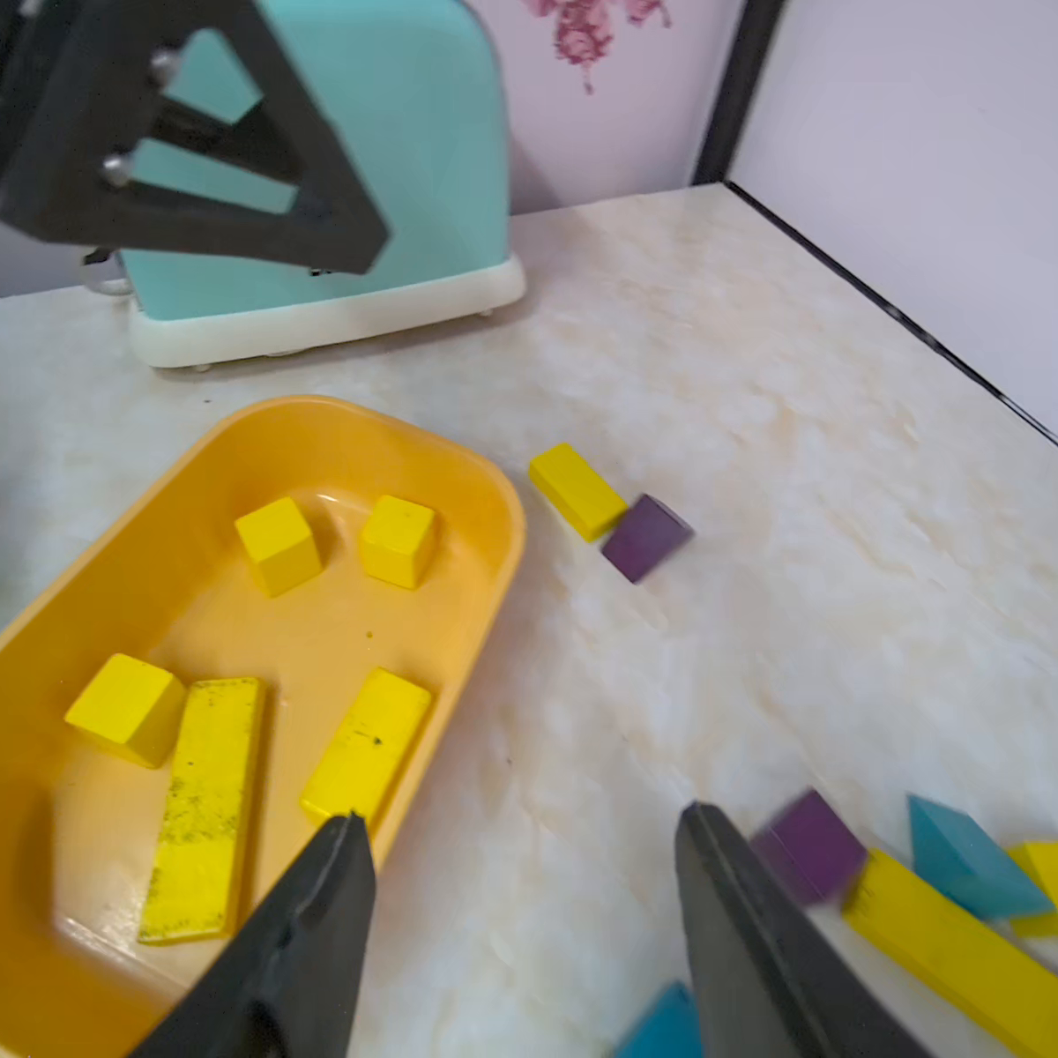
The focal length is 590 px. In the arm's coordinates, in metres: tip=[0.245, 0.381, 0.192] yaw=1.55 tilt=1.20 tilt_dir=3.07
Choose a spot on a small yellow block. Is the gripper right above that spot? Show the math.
Small yellow block: pixel (123, 711)
Spot straight below the gripper: (474, 983)
Error right in the image: about -0.147 m
Error up in the image: about 0.076 m
Image right, in the arm's axes = (cos(yaw), sin(yaw)) = (cos(1.55), sin(1.55)) = (0.021, 1.000)
Image up, in the arm's axes = (-sin(yaw), cos(yaw)) = (-1.000, 0.021)
Move = error right * image right + error up * image up = -0.147 * (0.021, 1.000) + 0.076 * (-1.000, 0.021) = (-0.079, -0.145) m
Target = tip + move = (0.245, 0.381) + (-0.079, -0.145) = (0.166, 0.236) m
Length of the move = sqrt((-0.079)^2 + (-0.145)^2) = 0.165 m
Lined up (within 0.02 m)? 0.165 >= 0.02, so no
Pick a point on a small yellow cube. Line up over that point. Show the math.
Small yellow cube: pixel (276, 534)
Spot straight below the gripper: (474, 983)
Error right in the image: about -0.109 m
Error up in the image: about 0.162 m
Image right, in the arm's axes = (cos(yaw), sin(yaw)) = (cos(1.55), sin(1.55)) = (0.021, 1.000)
Image up, in the arm's axes = (-sin(yaw), cos(yaw)) = (-1.000, 0.021)
Move = error right * image right + error up * image up = -0.109 * (0.021, 1.000) + 0.162 * (-1.000, 0.021) = (-0.164, -0.106) m
Target = tip + move = (0.245, 0.381) + (-0.164, -0.106) = (0.081, 0.275) m
Length of the move = sqrt((-0.164)^2 + (-0.106)^2) = 0.195 m
Already lined up (within 0.02 m)? 0.195 >= 0.02, so no
